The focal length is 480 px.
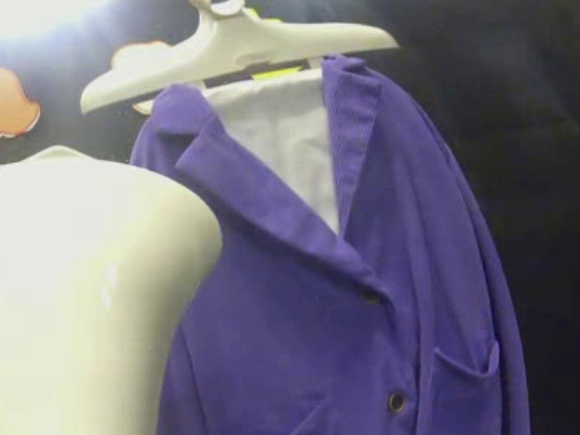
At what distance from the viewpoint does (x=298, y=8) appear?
51.16 inches

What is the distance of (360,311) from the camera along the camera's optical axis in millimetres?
487

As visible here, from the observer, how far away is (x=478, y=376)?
46.8 centimetres

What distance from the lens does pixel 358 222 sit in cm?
50.1

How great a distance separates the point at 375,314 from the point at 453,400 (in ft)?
0.480

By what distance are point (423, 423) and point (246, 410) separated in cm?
19.8

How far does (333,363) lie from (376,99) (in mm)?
311

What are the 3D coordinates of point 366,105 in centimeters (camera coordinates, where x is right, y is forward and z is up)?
(9.0, 50.0, 13.4)

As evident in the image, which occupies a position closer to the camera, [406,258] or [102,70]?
[406,258]

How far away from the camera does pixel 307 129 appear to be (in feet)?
1.691

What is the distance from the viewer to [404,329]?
49.2cm

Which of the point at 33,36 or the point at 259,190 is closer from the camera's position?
the point at 259,190

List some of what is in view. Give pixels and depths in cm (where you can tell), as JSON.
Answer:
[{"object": "steamer", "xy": [62, 376]}, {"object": "soft purple jacket", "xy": [333, 348], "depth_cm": 47.9}, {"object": "white plastic hanger", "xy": [231, 48]}, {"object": "white shirt", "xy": [290, 141], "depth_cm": 51.2}]

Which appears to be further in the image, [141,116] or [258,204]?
[141,116]

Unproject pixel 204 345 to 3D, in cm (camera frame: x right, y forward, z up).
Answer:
(-8.1, 45.1, -14.2)

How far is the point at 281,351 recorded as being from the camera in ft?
1.534

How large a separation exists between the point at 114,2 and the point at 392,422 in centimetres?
121.9

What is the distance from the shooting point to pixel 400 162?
1.685 ft
